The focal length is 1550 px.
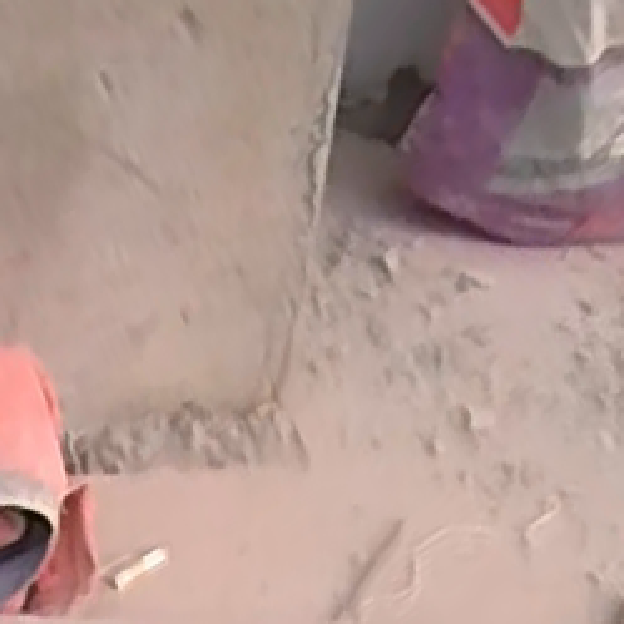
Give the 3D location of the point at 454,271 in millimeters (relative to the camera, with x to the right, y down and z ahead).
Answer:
(120, -34, 1327)

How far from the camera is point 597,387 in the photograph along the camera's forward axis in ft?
3.92

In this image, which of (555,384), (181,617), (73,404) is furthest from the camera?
(555,384)

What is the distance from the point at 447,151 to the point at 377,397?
0.27 meters

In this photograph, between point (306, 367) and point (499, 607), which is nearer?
point (499, 607)

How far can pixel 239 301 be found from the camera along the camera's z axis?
1.06 metres

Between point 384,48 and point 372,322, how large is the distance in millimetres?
318

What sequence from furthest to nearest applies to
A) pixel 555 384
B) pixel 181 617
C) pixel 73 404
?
pixel 555 384, pixel 73 404, pixel 181 617

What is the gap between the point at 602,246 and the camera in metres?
1.37

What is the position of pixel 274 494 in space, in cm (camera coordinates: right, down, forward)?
(-2.6, 12.5, 106.4)

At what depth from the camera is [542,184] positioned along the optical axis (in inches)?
51.33

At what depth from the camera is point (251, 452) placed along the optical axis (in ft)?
3.60

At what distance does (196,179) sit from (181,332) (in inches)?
4.65

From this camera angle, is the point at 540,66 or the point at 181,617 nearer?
the point at 181,617

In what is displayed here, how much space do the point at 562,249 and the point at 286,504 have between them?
1.372 ft

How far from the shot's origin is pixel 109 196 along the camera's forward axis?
993 millimetres

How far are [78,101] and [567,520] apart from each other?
429 millimetres

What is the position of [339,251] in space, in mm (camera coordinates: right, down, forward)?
(23, -51, 1312)

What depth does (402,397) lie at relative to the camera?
1.16 m

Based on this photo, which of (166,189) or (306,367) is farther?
(306,367)

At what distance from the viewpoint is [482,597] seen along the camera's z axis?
1.00 m

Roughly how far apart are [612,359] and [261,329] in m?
0.30

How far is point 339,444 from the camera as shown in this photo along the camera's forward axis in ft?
3.65
